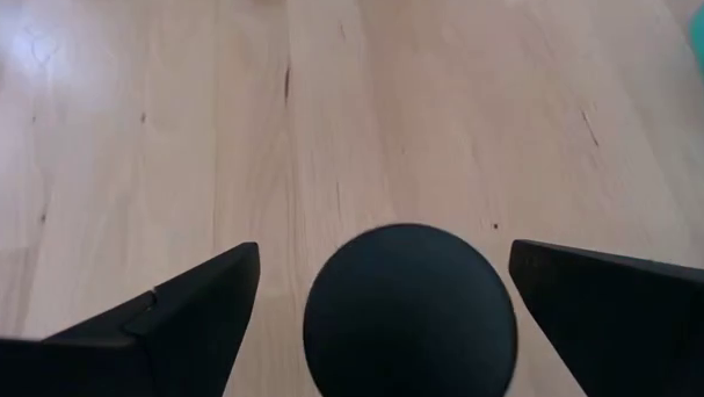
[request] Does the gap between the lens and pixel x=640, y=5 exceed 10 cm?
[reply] yes
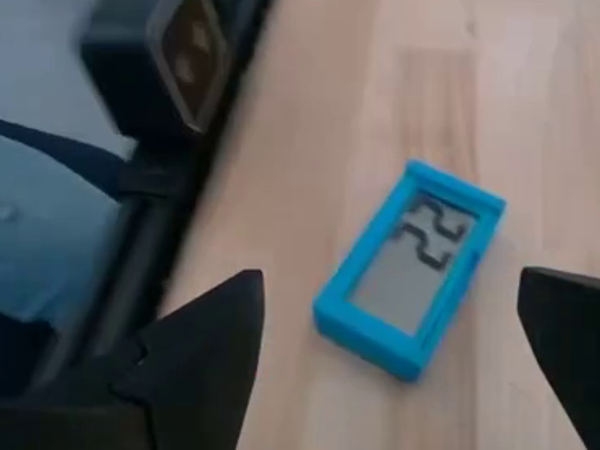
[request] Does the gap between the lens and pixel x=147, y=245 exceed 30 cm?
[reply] no
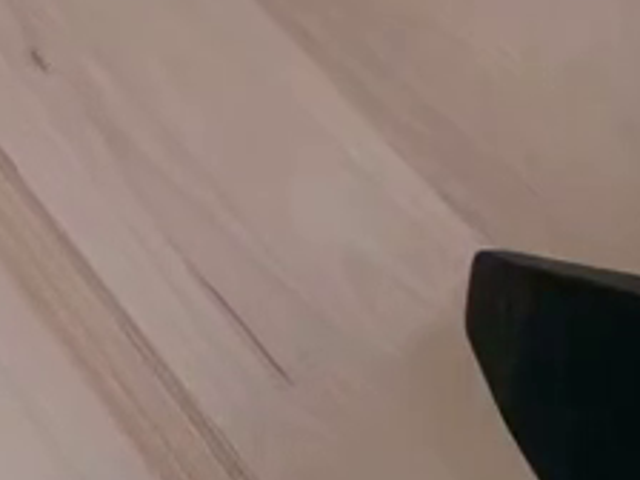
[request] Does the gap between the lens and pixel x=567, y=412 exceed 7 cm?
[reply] yes
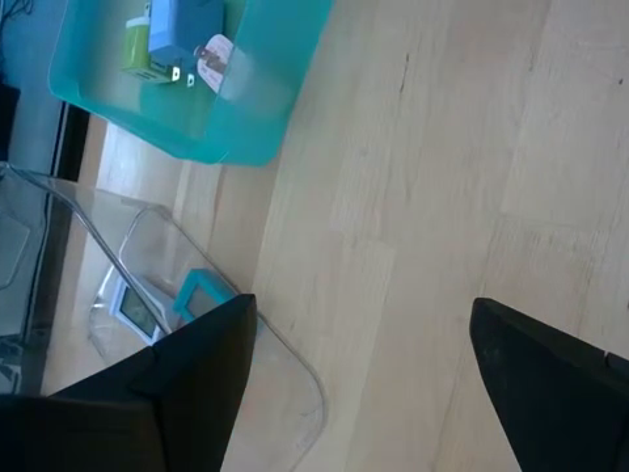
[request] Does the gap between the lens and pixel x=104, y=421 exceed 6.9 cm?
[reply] no
